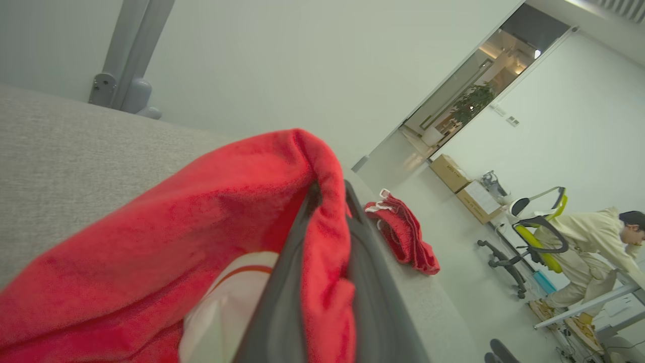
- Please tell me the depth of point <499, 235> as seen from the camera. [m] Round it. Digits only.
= 2.7
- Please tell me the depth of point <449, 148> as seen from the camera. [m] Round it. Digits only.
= 3.2
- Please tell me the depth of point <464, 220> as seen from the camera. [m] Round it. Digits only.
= 2.5
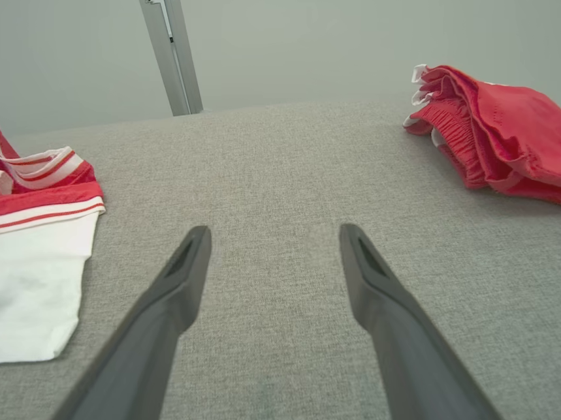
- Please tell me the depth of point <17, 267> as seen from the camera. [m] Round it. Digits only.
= 0.2
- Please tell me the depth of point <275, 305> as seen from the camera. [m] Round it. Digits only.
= 0.2
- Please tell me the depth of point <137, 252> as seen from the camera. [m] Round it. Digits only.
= 0.2
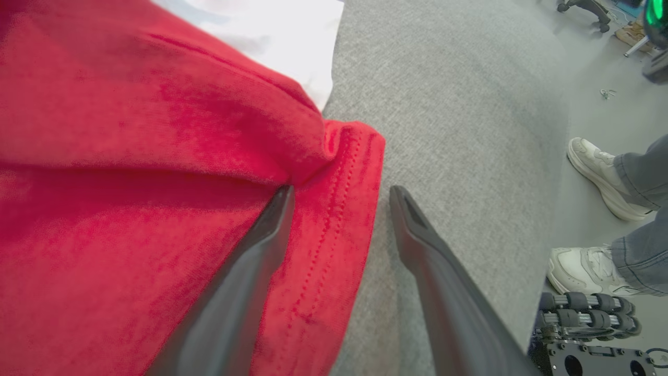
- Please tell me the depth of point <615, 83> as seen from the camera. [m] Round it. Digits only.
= 1.1
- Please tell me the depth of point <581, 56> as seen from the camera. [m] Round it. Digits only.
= 1.1
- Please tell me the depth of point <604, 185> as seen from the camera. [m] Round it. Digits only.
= 0.7
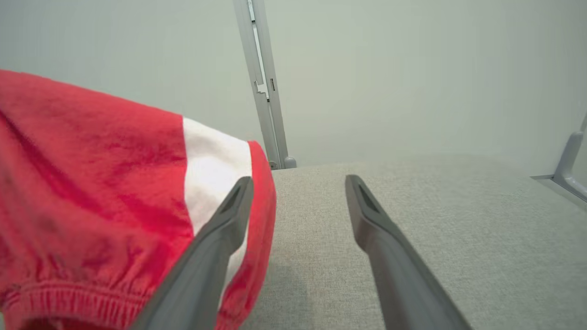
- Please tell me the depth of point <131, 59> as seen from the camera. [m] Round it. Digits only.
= 0.6
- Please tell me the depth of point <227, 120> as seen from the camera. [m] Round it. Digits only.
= 0.7
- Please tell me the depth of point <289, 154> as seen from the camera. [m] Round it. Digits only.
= 0.8
